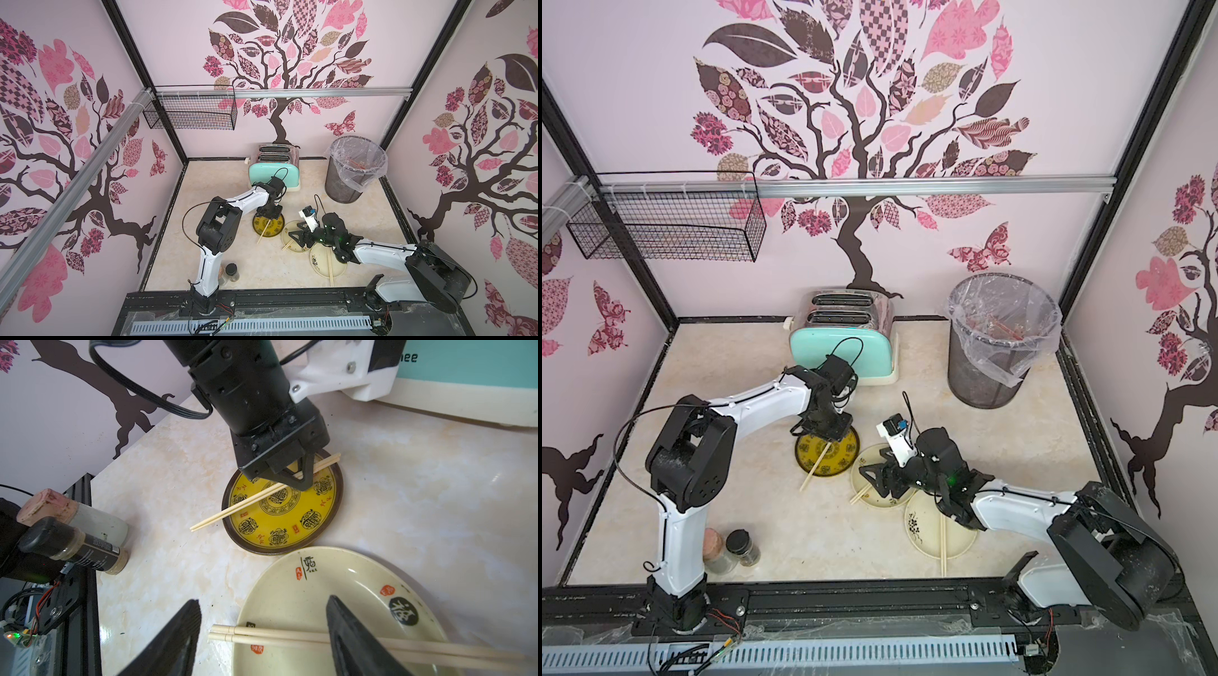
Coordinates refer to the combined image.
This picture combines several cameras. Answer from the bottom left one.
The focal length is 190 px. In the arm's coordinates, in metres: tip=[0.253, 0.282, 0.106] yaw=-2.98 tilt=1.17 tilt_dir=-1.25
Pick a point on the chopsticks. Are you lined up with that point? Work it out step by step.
Chopsticks: at (247, 504)
Where the gripper would land, going straight down: (294, 628)
Offset right in the image ≈ -0.048 m
Offset up in the image ≈ 0.125 m
Image right, in the arm's axes = (cos(yaw), sin(yaw)) = (cos(-2.98), sin(-2.98)) = (-0.987, -0.161)
Image up, in the arm's axes = (-sin(yaw), cos(yaw)) = (0.161, -0.987)
Move = offset right × image right + offset up × image up = -0.048 × (-0.987, -0.161) + 0.125 × (0.161, -0.987) = (0.068, -0.116) m
Target = tip + move = (0.253, 0.282) + (0.068, -0.116) = (0.321, 0.166) m
Distance to move = √(0.068² + (-0.116)²) = 0.134 m
Lined up (within 0.02 m)? 0.134 ≥ 0.02, so no
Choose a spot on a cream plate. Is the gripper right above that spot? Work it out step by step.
Cream plate: at (320, 573)
Where the gripper would land, going straight down: (294, 628)
Offset right in the image ≈ 0.025 m
Offset up in the image ≈ 0.042 m
Image right, in the arm's axes = (cos(yaw), sin(yaw)) = (cos(-2.98), sin(-2.98)) = (-0.987, -0.161)
Image up, in the arm's axes = (-sin(yaw), cos(yaw)) = (0.161, -0.987)
Move = offset right × image right + offset up × image up = 0.025 × (-0.987, -0.161) + 0.042 × (0.161, -0.987) = (-0.018, -0.045) m
Target = tip + move = (0.253, 0.282) + (-0.018, -0.045) = (0.235, 0.237) m
Distance to move = √((-0.018)² + (-0.045)²) = 0.048 m
Lined up (within 0.02 m)? 0.048 ≥ 0.02, so no
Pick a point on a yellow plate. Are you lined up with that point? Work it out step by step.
Yellow plate: at (279, 529)
Where the gripper would land, going straight down: (294, 628)
Offset right in the image ≈ -0.011 m
Offset up in the image ≈ 0.092 m
Image right, in the arm's axes = (cos(yaw), sin(yaw)) = (cos(-2.98), sin(-2.98)) = (-0.987, -0.161)
Image up, in the arm's axes = (-sin(yaw), cos(yaw)) = (0.161, -0.987)
Move = offset right × image right + offset up × image up = -0.011 × (-0.987, -0.161) + 0.092 × (0.161, -0.987) = (0.026, -0.089) m
Target = tip + move = (0.253, 0.282) + (0.026, -0.089) = (0.279, 0.193) m
Distance to move = √(0.026² + (-0.089)²) = 0.093 m
Lined up (within 0.02 m)? 0.093 ≥ 0.02, so no
